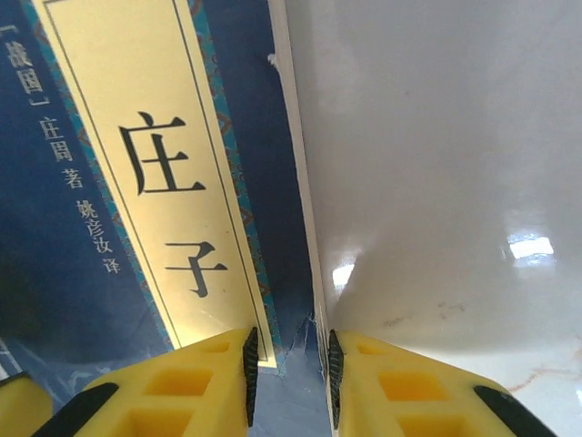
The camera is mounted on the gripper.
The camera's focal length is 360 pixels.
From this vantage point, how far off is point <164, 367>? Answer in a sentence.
Its depth is about 3 in.
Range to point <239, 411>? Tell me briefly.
Maybe 3 in.
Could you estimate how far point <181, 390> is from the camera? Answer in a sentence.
The depth is 3 in.
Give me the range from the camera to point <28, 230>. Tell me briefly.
About 4 in from the camera.
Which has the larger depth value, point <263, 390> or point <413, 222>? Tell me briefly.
Point <263, 390>, by depth.
